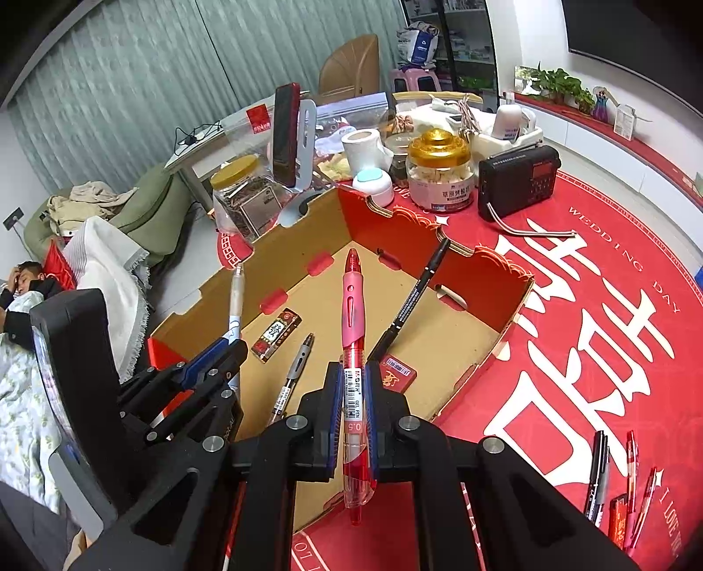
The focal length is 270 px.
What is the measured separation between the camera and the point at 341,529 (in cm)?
16.9

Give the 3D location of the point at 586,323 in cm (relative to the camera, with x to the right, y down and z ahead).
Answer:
(25.3, 2.5, 21.4)

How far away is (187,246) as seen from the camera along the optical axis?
143.2cm

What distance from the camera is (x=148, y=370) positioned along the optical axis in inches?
6.03

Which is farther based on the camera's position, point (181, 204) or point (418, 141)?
point (181, 204)

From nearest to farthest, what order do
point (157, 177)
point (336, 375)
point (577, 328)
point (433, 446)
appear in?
point (433, 446)
point (336, 375)
point (577, 328)
point (157, 177)

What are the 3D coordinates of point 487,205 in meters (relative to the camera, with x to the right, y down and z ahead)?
(0.172, -0.122, 0.304)

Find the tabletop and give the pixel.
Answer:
(593,334)

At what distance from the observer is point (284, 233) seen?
29.8cm

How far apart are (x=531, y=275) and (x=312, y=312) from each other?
0.233 metres

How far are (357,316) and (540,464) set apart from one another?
0.675ft

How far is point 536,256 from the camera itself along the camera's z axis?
28.3cm

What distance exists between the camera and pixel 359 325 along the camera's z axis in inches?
5.08

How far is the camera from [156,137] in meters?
1.340

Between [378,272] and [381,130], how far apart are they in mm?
283

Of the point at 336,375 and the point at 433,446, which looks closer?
the point at 433,446

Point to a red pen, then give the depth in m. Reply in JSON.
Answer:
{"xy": [353, 352], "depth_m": 0.122}

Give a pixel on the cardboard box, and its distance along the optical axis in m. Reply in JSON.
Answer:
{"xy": [497, 347], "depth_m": 0.167}

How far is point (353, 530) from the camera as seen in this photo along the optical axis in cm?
16.7

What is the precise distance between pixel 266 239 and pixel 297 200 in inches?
9.02
